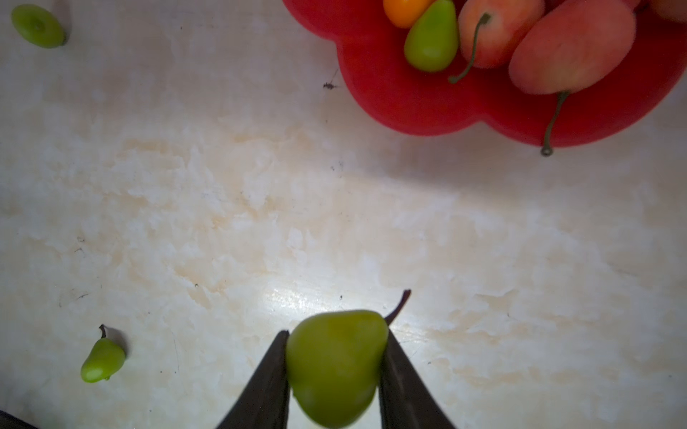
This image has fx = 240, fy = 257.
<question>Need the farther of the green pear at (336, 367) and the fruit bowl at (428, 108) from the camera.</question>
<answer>The fruit bowl</answer>
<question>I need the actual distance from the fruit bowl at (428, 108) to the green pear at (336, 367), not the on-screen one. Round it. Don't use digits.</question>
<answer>Thirteen centimetres</answer>
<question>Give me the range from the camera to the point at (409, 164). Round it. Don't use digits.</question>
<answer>Eighteen centimetres</answer>
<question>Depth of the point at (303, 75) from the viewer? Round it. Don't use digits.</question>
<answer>Nineteen centimetres</answer>
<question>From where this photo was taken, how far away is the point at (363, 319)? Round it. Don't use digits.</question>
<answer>Eight centimetres</answer>
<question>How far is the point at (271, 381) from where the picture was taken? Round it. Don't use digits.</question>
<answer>Seven centimetres</answer>
